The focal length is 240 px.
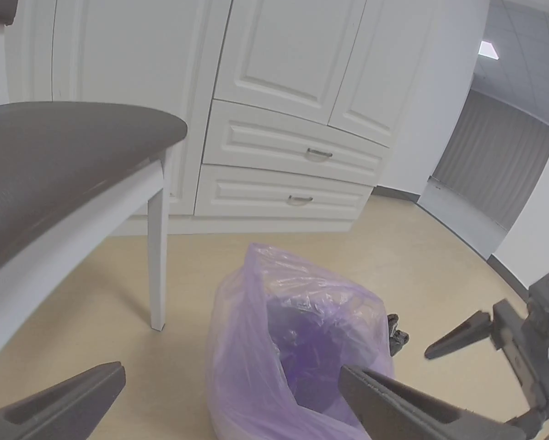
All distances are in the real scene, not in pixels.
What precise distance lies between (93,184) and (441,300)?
128.7cm

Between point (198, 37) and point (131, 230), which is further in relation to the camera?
point (131, 230)

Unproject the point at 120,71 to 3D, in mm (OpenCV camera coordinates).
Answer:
(-336, -359, 434)

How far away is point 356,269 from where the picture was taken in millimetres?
936

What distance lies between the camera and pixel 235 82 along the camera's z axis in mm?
582

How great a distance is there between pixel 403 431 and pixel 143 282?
641 mm

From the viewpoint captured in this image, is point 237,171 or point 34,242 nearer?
point 34,242

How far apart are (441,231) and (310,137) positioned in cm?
184.7

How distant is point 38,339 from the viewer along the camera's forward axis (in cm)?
30.0

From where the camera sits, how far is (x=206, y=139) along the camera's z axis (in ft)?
2.07

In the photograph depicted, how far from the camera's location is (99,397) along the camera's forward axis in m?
0.05

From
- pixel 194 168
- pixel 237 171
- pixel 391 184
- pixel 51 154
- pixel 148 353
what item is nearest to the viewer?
pixel 51 154

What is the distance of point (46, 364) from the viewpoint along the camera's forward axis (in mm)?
271

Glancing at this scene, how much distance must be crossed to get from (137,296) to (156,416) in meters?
0.30

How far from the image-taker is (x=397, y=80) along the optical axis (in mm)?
816

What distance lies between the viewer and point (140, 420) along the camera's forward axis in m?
0.28

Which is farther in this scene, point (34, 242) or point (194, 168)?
point (194, 168)

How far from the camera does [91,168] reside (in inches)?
4.49

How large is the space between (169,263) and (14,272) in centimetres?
59.5

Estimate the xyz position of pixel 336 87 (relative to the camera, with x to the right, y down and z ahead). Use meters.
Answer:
(0.208, -0.427, 0.728)

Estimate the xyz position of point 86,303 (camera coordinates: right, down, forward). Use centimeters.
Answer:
(-44.2, 19.1, 42.7)

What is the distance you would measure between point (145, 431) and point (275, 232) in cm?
80.1

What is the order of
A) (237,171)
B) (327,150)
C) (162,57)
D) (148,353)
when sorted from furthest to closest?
(327,150), (237,171), (162,57), (148,353)
